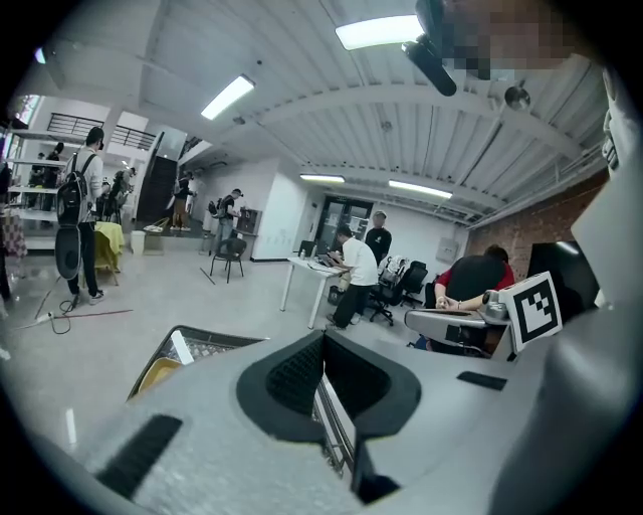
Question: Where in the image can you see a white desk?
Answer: (301, 267)

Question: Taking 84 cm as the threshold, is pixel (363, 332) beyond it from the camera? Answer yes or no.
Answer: yes

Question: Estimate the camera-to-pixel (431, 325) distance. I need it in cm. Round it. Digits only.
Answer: 15

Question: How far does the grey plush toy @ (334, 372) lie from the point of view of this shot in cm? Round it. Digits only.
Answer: not in the image

